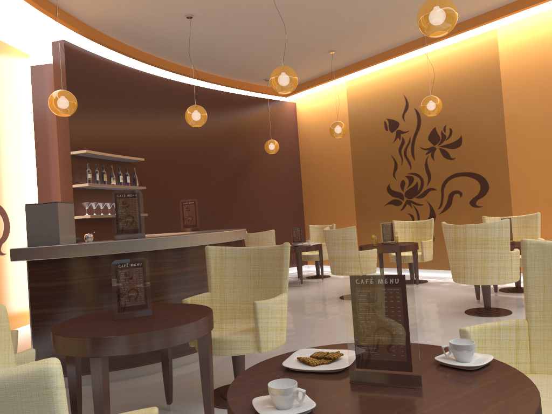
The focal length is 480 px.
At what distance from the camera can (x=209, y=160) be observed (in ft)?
29.9

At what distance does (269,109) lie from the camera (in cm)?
1036

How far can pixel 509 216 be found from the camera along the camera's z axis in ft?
19.0

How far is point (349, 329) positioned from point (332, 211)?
28.8 feet

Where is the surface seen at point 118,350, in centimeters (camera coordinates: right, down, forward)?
(-75, 68, 227)

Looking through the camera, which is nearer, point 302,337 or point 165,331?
point 165,331

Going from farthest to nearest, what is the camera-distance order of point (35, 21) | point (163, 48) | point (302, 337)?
point (163, 48)
point (35, 21)
point (302, 337)

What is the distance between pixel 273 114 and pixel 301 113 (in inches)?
28.8

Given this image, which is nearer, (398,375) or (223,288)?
(398,375)

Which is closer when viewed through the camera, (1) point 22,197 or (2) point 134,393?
(2) point 134,393

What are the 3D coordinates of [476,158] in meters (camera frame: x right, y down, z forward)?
(3.23, -0.79, 7.71)

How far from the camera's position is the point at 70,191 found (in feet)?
21.0

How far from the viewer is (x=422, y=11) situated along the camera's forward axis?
3595 millimetres

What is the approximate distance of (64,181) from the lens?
6.43m

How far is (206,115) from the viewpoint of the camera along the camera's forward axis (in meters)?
6.38

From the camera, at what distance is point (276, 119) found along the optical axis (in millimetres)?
10491

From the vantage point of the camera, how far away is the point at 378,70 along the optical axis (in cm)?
911

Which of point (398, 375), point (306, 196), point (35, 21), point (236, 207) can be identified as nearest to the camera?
point (398, 375)

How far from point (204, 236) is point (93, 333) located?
1877mm

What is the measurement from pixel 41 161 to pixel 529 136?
7.35 meters

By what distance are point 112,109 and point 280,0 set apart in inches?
119

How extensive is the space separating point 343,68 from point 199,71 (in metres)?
2.75

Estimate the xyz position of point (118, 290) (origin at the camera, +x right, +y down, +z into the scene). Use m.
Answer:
(-0.89, 0.47, 2.69)
